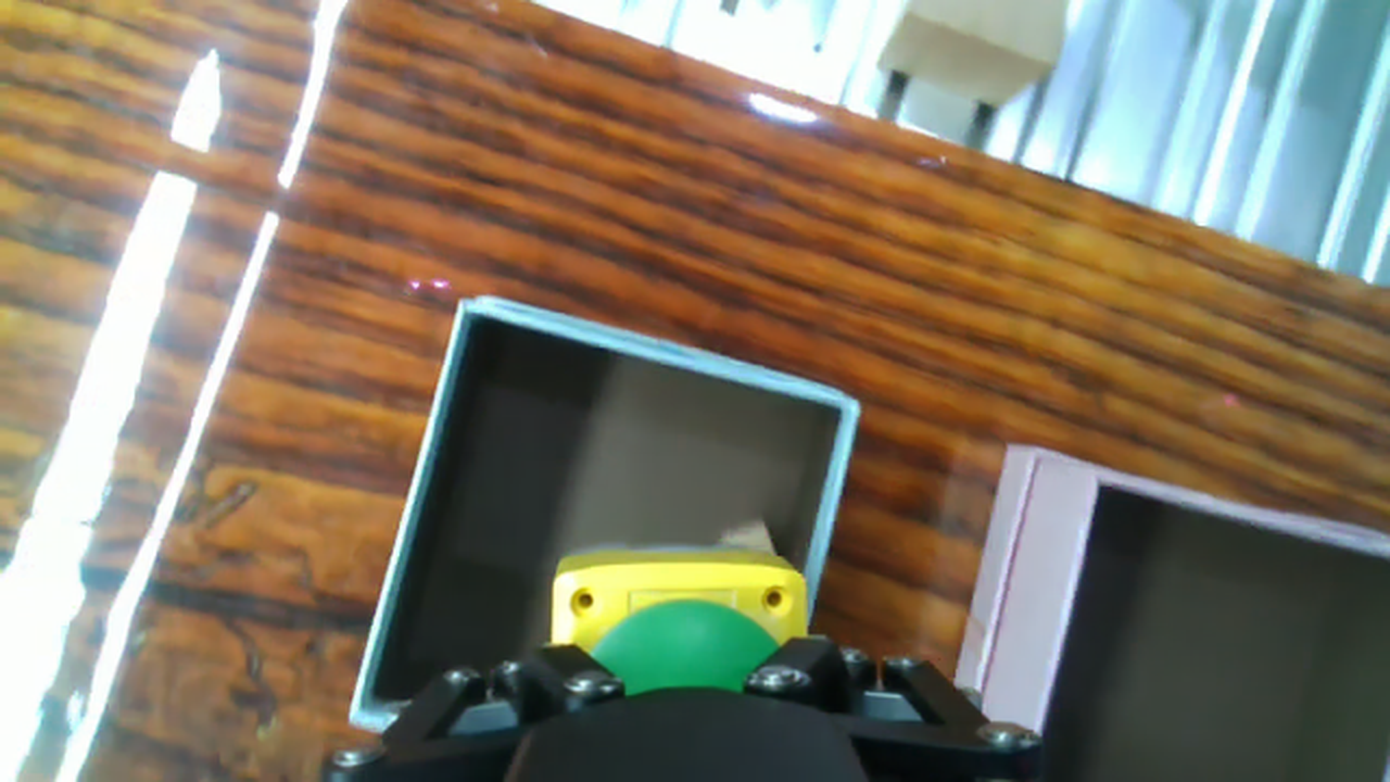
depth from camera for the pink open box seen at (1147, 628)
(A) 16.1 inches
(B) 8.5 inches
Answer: A
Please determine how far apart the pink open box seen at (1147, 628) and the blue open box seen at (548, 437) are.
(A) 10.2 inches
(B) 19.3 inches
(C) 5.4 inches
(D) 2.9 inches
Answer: A
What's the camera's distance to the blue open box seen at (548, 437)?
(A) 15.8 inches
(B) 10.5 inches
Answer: A
